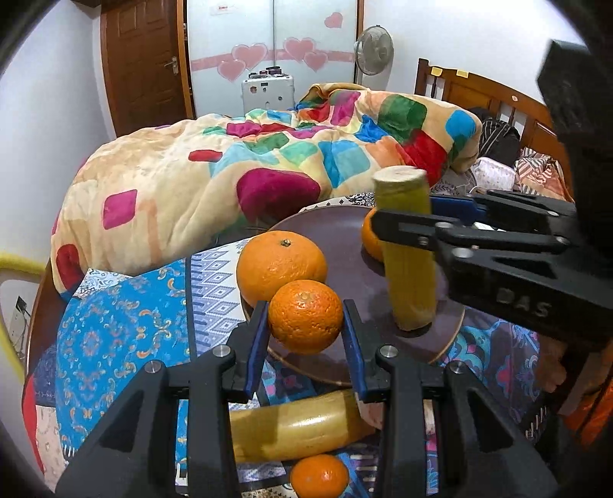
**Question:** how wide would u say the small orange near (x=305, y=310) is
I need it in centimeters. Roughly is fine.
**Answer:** 3

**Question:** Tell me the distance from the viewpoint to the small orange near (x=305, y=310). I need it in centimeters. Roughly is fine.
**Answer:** 10

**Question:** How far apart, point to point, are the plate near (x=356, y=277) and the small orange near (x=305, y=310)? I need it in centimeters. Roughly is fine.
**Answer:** 12

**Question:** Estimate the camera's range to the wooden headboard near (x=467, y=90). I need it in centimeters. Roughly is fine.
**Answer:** 90

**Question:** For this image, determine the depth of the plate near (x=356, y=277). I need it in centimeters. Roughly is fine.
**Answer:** 21

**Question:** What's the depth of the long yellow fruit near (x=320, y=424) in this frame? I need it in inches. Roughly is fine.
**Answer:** 4

